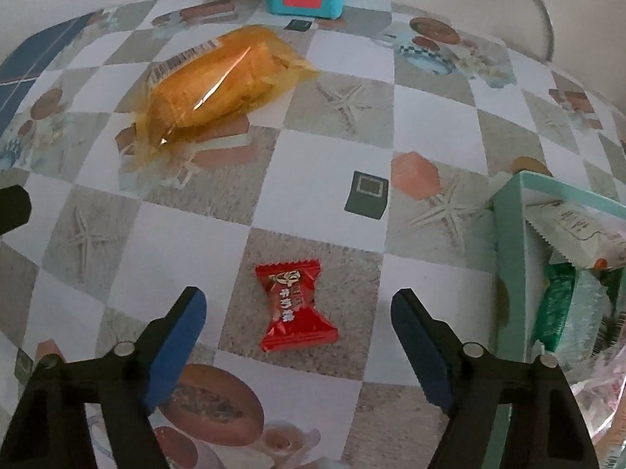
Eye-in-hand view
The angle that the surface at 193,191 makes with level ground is 0°.
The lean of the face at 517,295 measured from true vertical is 9°.
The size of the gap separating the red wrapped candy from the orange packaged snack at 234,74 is 76 millimetres.
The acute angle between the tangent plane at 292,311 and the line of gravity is 86°.
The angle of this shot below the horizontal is 71°.
